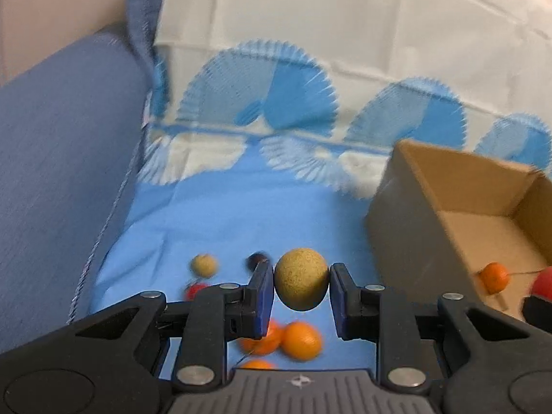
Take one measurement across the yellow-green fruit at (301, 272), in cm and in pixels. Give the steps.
Actual size ≈ 2.6 cm
Endpoints: (301, 248), (301, 310)
Apparent size = 310 − 248 = 62 px
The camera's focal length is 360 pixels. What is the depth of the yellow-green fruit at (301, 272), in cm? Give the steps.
Depth = focal length × actual size ÷ apparent size = 360 × 2.6 ÷ 62 = 15.1 cm
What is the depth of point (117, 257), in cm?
36.8
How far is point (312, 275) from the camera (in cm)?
14.0
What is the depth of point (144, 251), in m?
0.384
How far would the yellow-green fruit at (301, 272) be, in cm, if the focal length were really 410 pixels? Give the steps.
Depth = focal length × actual size ÷ apparent size = 410 × 2.6 ÷ 62 = 17.2 cm
